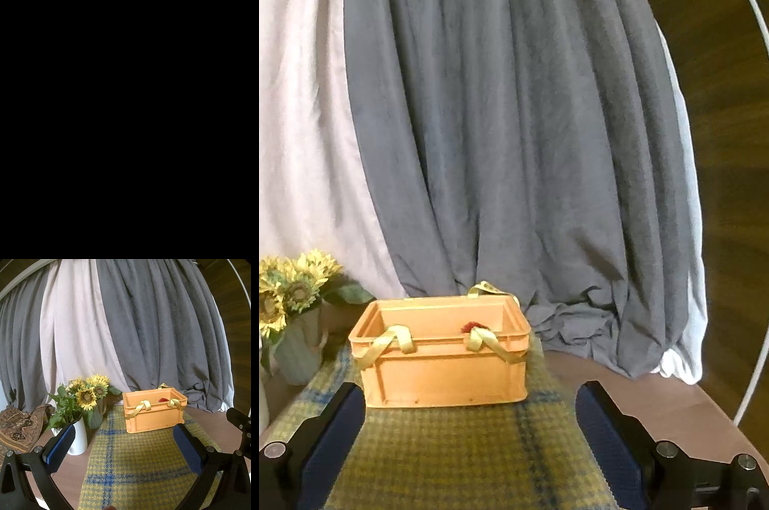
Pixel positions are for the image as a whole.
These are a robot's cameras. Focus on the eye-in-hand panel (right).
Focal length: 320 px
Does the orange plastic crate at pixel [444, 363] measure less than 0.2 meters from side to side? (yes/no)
No
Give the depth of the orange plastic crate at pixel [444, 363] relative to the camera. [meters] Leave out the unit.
0.496
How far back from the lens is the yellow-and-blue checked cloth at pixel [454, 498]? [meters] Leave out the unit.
0.340
